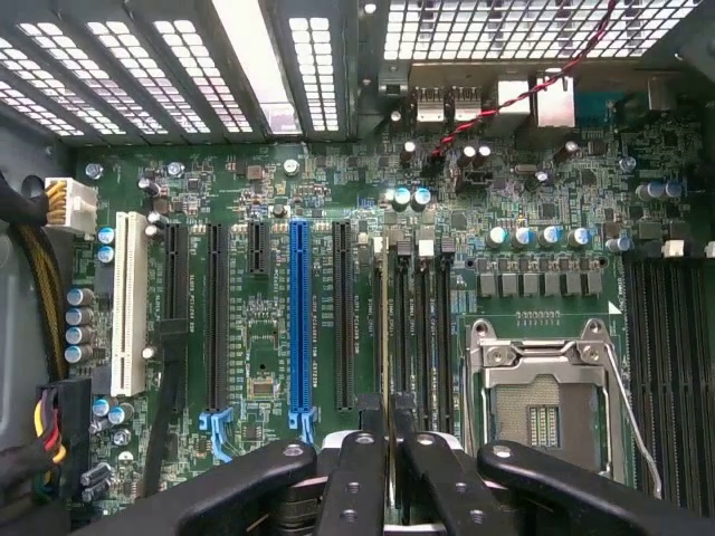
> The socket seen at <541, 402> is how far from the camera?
8.2 inches from the camera.
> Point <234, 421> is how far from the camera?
8.3 inches from the camera.
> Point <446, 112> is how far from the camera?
8.6 inches from the camera.
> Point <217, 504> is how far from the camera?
3.2 inches from the camera.
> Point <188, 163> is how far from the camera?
8.7 inches from the camera.
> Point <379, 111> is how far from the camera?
8.5 inches from the camera.
